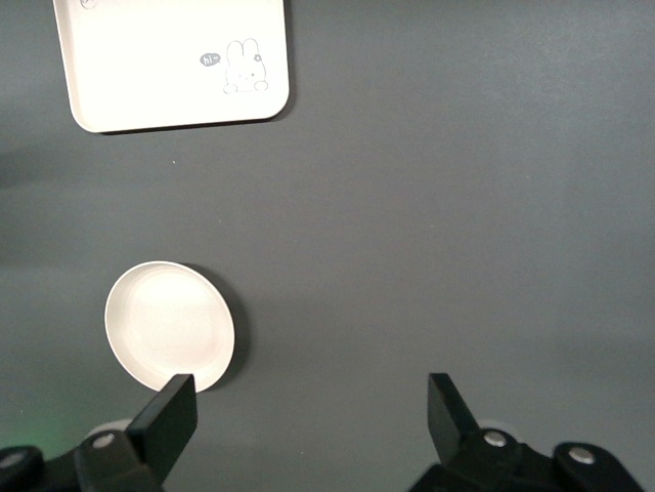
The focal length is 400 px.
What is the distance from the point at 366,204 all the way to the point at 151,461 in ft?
1.363

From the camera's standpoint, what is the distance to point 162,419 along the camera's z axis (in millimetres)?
124

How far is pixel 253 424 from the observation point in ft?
1.934

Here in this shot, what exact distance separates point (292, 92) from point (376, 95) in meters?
0.105

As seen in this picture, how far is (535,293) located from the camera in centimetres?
49.0

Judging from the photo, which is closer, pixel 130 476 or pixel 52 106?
pixel 130 476

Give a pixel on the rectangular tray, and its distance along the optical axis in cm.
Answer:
[173, 63], 51.0 cm

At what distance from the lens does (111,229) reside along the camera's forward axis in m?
0.570

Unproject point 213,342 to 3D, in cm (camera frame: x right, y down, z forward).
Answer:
(-16.8, 13.7, 56.8)

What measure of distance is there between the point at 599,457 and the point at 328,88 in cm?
46.7

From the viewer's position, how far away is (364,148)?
0.491 m

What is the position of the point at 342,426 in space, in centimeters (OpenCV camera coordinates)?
(1.7, 25.7, 56.6)

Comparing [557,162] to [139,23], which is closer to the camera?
[557,162]

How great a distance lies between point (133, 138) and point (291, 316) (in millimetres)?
326

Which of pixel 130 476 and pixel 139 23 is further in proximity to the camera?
pixel 139 23

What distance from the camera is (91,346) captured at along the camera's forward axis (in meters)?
0.612

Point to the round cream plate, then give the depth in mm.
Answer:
(169, 326), 576 mm

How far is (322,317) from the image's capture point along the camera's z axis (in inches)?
21.30

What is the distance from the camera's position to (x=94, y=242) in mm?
578
